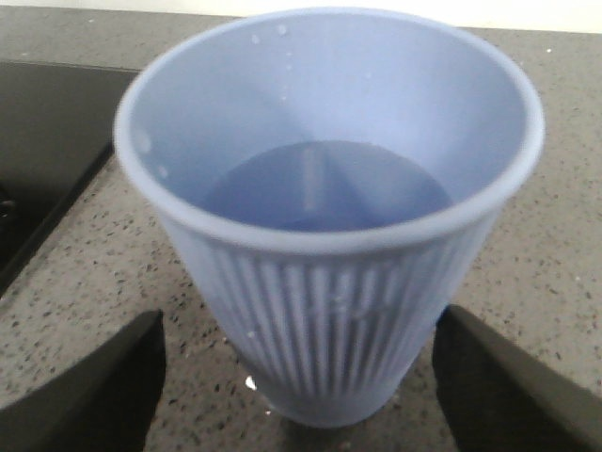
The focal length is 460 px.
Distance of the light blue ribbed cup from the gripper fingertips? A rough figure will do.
0.04 m
